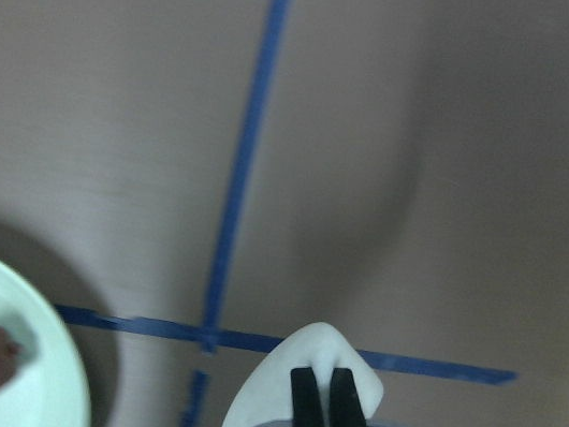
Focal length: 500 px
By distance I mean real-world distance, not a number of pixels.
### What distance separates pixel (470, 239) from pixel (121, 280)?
The distance is about 0.196 m.

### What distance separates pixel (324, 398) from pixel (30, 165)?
The distance is about 0.204 m.

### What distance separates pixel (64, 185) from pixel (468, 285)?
The distance is about 0.231 m.

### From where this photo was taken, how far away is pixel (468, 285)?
0.287 m, roughly.

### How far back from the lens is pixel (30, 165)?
It's 0.262 m away.

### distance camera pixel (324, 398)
Its depth is about 0.143 m.

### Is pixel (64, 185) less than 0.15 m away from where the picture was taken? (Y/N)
N

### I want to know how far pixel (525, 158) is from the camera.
Somewhere near 0.281 m.

